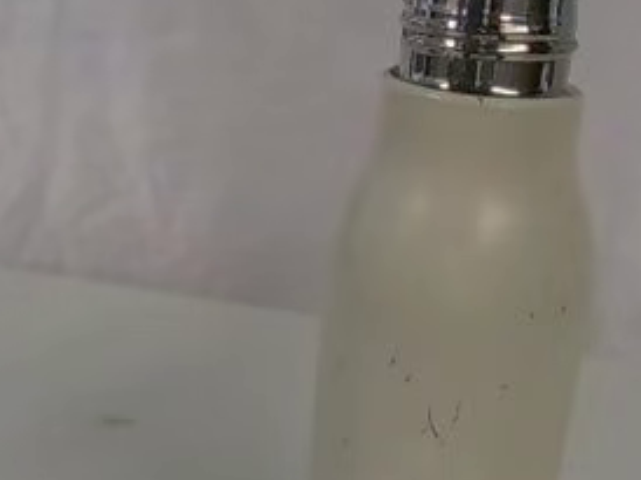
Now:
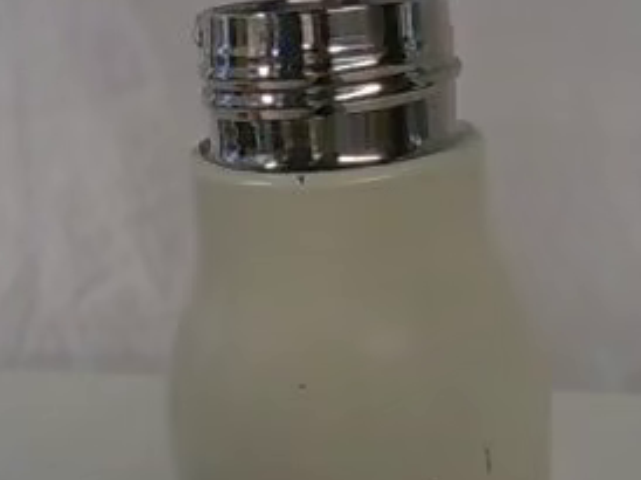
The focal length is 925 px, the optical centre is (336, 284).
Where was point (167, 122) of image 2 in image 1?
[194, 64]
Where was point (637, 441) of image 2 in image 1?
[579, 390]
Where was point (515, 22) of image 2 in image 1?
hidden
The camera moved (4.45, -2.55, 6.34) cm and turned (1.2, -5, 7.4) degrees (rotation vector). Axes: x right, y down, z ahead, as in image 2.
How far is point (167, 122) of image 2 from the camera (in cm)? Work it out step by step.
In image 1: (194, 64)
Lens distortion: small
With the camera's turn undone = (194, 64) rotated by (-1.2, 5, -7.4) degrees = (251, 101)
Parallax in x = 251 − 167 = 84 px
Pixels from centre = 251 − 336 = -85 px
Depth = (focal length × move right − pixels from centre × move ahead) / parallax = (925 × 4.45 − (-85) × 6.34) / 84 = (4116.25 − (-538.9)) / 84 = 4655.15 / 84 = 55.4 cm
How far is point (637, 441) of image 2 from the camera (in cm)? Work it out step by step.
In image 1: (579, 390)
Lens distortion: small
With the camera's turn undone = (579, 390) rotated by (-1.2, 5, -7.4) degrees = (681, 374)
Parallax in y = 374 − 441 = -67 px
Pixels from centre = 374 − 284 = 90 px
Depth = (focal length × move down − pixels from centre × move ahead) / parallax = (925 × (-2.55) − 90 × 6.34) / (-67) = (-2358.75 − 570.6) / (-67) = -2929.35 / (-67) = 43.7 cm
